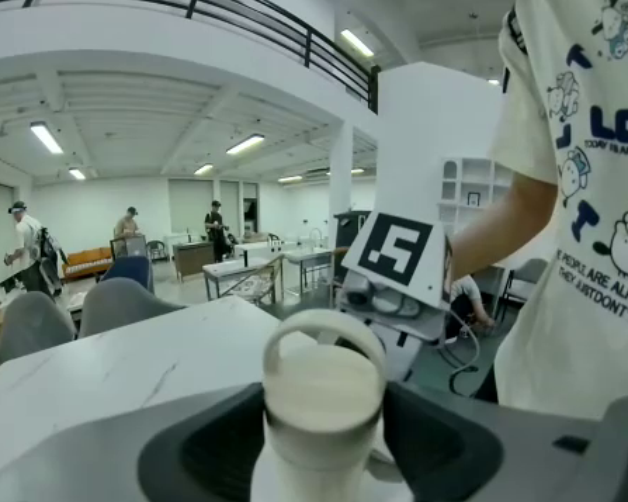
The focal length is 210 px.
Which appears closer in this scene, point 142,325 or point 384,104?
point 142,325

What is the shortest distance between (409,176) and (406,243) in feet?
11.43

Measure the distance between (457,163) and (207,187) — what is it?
5646mm

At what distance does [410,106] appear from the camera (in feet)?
9.63

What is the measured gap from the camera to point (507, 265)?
211.5cm

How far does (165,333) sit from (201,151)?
16.125 ft

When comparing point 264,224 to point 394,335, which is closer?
point 394,335

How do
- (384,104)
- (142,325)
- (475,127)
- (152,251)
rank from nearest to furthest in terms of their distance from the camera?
(142,325), (475,127), (384,104), (152,251)

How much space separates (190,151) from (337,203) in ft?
11.54

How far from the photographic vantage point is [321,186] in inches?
208.67

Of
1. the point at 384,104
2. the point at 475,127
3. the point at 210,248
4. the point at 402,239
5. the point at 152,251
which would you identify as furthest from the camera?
the point at 152,251

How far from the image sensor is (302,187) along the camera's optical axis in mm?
5550

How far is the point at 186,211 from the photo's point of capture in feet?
17.16

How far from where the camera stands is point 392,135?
3.21 meters

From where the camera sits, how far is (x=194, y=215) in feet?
17.61

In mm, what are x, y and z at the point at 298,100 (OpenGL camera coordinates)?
(-193, 1766, -2263)

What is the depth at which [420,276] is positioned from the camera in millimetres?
144

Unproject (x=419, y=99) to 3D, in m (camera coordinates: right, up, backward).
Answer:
(1.611, 2.466, -2.831)

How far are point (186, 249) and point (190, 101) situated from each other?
2.60m

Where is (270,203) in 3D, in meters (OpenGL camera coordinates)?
(-1.116, 1.238, -5.408)

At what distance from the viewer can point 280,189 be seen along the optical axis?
17.893 ft

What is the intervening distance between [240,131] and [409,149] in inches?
113.39

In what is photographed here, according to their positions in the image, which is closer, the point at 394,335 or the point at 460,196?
the point at 394,335
